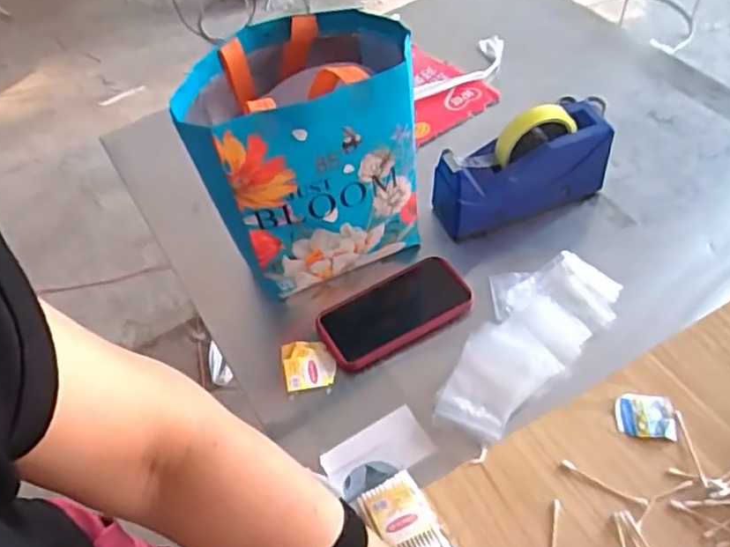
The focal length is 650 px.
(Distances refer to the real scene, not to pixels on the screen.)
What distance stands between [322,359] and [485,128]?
18.14 inches

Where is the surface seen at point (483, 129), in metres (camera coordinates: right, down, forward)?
(0.175, -0.214, 0.975)

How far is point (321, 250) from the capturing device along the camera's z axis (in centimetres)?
73.1

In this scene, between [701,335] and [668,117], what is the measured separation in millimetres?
412

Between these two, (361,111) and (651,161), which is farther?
(651,161)

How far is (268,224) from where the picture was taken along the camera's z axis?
2.263 feet

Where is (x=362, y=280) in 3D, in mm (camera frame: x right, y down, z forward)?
(-3, 9, 806)

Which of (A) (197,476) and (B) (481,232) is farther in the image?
(B) (481,232)

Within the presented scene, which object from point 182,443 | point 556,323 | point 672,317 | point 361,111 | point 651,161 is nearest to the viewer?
point 182,443

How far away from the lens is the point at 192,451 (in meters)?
0.345

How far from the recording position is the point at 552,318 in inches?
27.56

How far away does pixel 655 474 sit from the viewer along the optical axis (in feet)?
1.798

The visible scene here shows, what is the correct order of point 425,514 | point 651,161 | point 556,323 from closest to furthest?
point 425,514 < point 556,323 < point 651,161

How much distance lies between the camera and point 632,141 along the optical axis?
911 mm

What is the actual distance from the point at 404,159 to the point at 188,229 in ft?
1.072

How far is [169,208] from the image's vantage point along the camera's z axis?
0.850 meters

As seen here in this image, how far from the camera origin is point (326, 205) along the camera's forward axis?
688mm

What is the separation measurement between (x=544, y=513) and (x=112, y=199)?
1.384m

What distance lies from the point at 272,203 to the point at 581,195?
0.397 metres

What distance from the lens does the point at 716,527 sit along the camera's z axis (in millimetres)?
518

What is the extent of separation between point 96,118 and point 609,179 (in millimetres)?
1509

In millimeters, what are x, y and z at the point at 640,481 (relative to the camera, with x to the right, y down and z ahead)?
(231, 175, 545)

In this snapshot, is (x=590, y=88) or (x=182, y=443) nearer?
(x=182, y=443)
